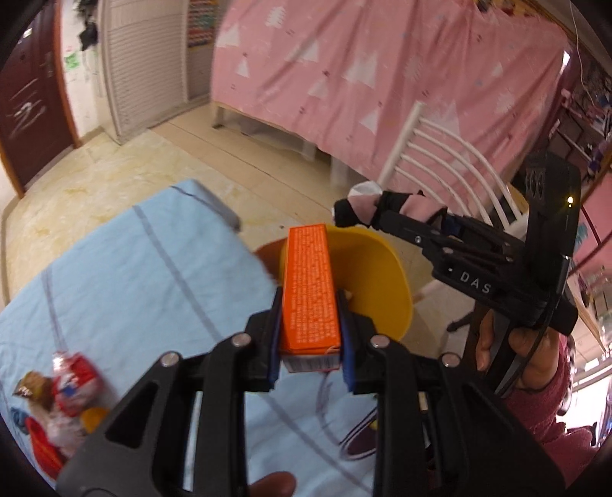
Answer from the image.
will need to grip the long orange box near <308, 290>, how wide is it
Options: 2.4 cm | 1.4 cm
2.4 cm
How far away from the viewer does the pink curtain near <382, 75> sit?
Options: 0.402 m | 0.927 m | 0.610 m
0.927 m
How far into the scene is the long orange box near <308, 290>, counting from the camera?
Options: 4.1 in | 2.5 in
4.1 in
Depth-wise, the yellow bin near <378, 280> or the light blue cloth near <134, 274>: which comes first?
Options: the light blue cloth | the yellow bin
the light blue cloth
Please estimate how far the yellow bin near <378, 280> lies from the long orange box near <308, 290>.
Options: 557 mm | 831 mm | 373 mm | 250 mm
373 mm
